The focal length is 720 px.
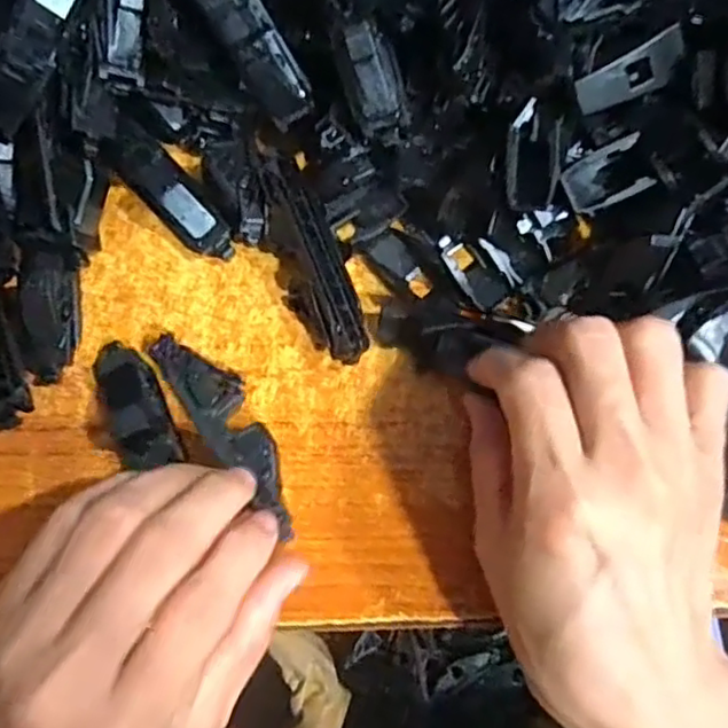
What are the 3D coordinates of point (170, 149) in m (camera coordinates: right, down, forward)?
(-0.077, -0.086, 0.287)

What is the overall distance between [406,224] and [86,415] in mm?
138

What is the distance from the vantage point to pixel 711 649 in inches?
8.14

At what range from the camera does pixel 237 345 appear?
27.2cm

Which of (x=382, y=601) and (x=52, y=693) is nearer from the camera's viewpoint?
(x=52, y=693)

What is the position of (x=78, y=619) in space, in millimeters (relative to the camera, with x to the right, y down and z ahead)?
(-74, 66, 197)

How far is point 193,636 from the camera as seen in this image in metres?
0.20

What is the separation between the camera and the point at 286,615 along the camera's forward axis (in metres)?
0.25

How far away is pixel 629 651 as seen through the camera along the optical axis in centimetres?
19.3

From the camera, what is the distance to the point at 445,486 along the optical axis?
25.7cm

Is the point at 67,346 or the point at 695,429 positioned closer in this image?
the point at 695,429

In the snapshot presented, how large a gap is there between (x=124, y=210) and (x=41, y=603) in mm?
150

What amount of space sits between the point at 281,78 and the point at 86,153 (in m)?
0.08

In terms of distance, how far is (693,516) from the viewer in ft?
0.64

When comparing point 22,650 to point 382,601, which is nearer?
point 22,650

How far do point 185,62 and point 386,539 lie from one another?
0.18 m

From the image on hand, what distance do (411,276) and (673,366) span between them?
105mm

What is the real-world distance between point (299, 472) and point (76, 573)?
3.27 inches

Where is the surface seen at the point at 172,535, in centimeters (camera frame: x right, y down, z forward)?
(-5.2, 4.7, 20.3)

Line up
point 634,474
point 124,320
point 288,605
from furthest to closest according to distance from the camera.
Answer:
point 124,320 > point 288,605 > point 634,474

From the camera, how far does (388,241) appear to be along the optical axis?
0.27m

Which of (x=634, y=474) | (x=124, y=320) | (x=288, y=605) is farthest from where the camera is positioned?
(x=124, y=320)

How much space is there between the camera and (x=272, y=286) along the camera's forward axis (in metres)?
0.28
